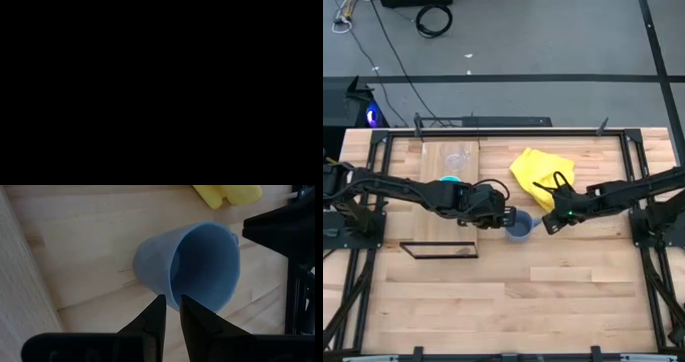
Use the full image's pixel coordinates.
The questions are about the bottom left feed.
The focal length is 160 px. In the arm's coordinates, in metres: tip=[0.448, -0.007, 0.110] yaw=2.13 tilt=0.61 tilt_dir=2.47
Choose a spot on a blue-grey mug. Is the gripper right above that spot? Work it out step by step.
Blue-grey mug: at (197, 266)
Going straight down, the gripper lands at: (117, 278)
Offset right in the picture: about 0.084 m
Offset up in the picture: about 0.016 m
Picture right, in the arm's axes = (cos(yaw), sin(yaw)) = (cos(2.13), sin(2.13)) = (-0.531, 0.848)
Picture up, in the arm's axes = (-sin(yaw), cos(yaw)) = (-0.848, -0.531)
Move = offset right * picture right + offset up * picture up = 0.084 * (-0.531, 0.848) + 0.016 * (-0.848, -0.531) = (-0.058, 0.063) m
Target = tip + move = (0.448, -0.007) + (-0.058, 0.063) = (0.390, 0.056) m
Distance to move = sqrt((-0.058)^2 + 0.063^2) = 0.086 m
Lined up (within 0.02 m)? 0.086 >= 0.02, so no
